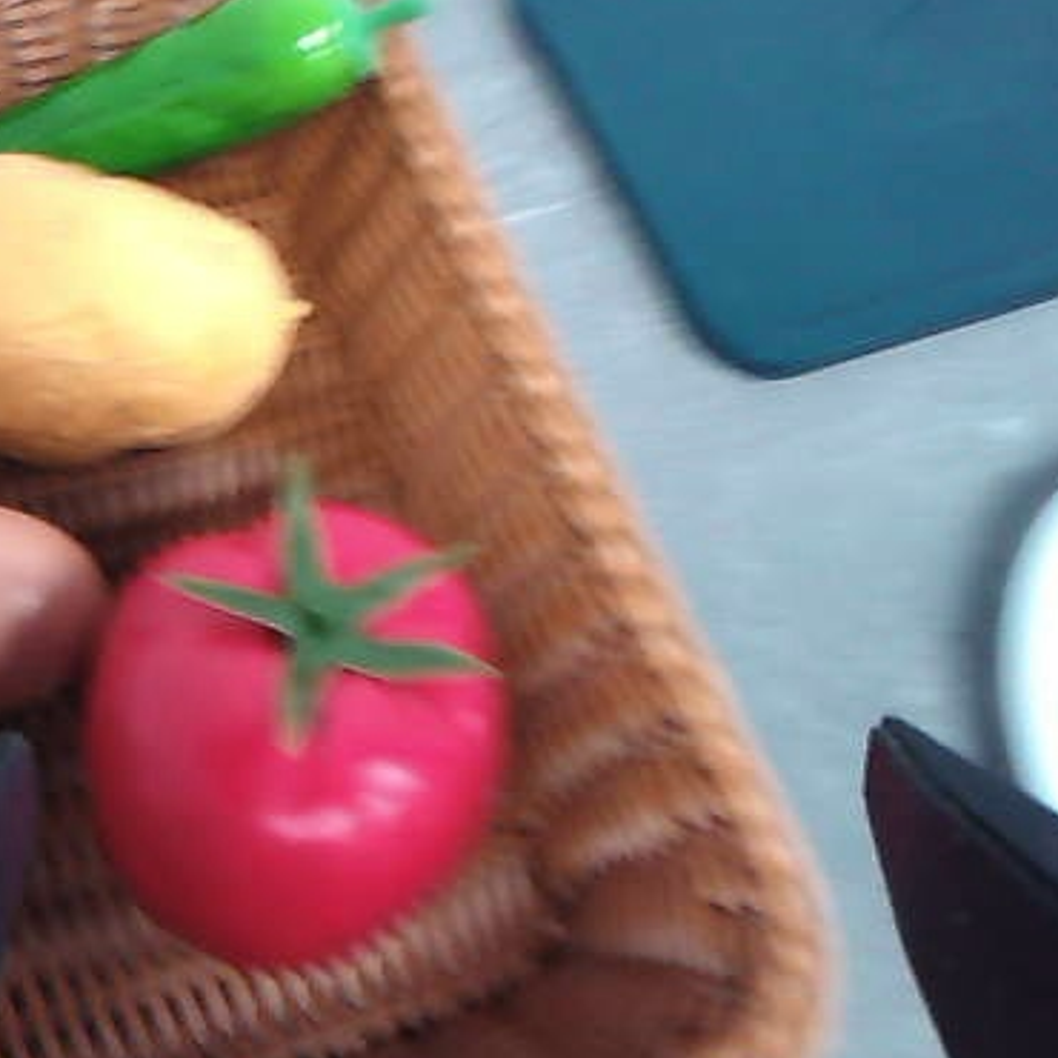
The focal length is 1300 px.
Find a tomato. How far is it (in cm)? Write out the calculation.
Location: (298, 699)
Edges: (106, 846), (478, 610)
Apparent span = sqrt((478 - 106)^2 + (846 - 610)^2) = 441 px
Actual span: about 7.8 cm
Depth = focal length * actual span / apparent span = 1300 * 7.8 / 441 = 23.0 cm
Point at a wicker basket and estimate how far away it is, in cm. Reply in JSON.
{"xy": [621, 976], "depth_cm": 25.0}
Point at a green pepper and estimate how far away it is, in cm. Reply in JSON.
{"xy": [278, 50], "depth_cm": 29.3}
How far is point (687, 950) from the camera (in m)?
0.240
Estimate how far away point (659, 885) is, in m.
0.249
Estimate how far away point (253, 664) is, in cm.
22.0
